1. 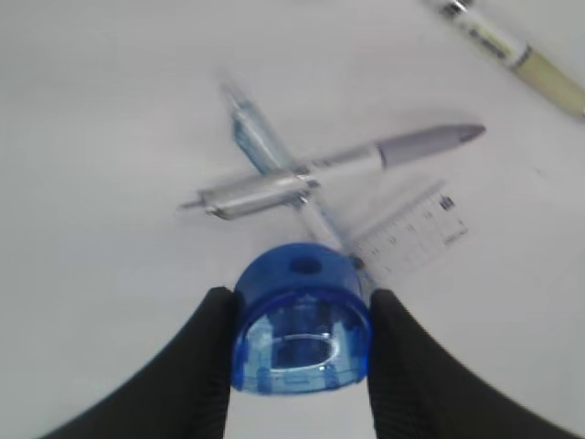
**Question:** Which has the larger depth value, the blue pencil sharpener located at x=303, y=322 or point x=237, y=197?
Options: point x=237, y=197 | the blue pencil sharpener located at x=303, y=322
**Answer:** point x=237, y=197

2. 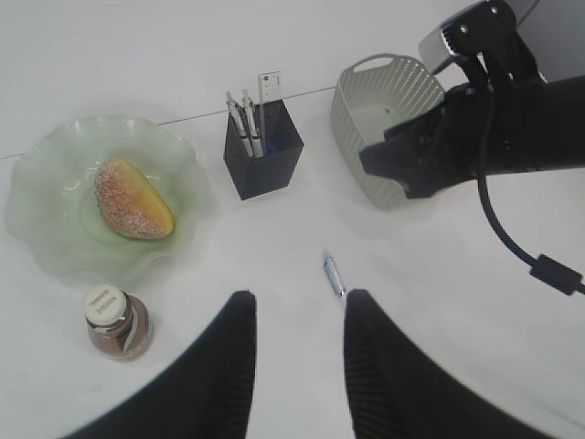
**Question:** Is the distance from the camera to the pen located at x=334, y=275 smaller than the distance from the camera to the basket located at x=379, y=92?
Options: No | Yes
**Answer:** Yes

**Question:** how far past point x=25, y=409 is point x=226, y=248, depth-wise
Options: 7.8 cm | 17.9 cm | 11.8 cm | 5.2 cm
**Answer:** 11.8 cm

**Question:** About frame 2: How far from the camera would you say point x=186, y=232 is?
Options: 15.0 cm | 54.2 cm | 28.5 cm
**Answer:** 54.2 cm

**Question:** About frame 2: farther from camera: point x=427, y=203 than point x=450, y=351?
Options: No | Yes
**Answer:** Yes

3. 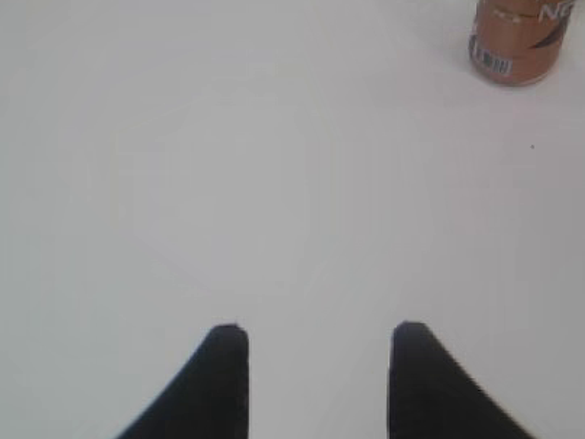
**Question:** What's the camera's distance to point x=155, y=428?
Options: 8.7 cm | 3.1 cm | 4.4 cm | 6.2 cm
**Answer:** 8.7 cm

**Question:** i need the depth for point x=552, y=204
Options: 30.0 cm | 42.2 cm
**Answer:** 42.2 cm

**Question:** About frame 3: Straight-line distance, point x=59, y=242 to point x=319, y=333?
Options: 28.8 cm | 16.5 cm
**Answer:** 16.5 cm

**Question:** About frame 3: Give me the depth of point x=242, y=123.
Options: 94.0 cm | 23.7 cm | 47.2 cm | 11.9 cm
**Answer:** 47.2 cm

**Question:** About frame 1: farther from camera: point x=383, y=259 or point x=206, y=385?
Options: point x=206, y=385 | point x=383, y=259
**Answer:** point x=383, y=259

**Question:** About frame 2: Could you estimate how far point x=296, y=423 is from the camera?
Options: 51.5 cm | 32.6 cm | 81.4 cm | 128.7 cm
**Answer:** 51.5 cm

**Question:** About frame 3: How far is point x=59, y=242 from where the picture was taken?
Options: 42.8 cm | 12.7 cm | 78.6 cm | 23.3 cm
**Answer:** 42.8 cm

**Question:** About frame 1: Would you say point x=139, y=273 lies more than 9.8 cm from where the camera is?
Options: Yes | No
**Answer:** Yes

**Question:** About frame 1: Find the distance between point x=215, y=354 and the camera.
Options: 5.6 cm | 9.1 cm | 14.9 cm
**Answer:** 9.1 cm

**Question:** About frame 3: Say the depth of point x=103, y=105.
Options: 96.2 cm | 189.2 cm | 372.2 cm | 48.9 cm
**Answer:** 48.9 cm

